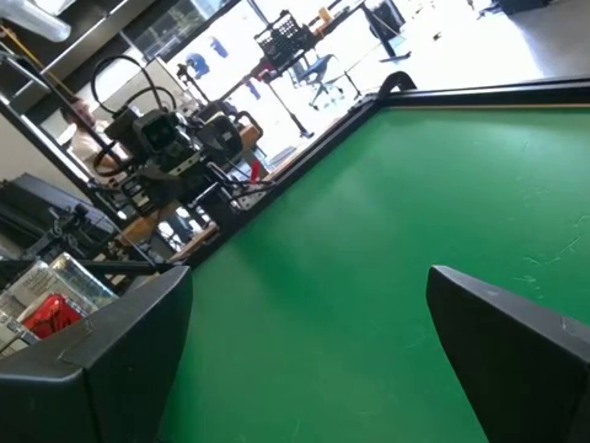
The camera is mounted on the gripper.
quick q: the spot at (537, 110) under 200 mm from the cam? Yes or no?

No.

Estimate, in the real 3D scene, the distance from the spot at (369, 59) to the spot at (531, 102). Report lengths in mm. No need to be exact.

About 3704 mm.

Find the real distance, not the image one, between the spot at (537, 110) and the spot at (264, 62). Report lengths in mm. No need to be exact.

About 3511 mm.

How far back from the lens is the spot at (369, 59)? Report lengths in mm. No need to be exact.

About 3839 mm.

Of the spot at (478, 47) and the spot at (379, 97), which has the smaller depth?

The spot at (379, 97).

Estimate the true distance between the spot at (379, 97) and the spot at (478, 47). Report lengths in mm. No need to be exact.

About 2718 mm.

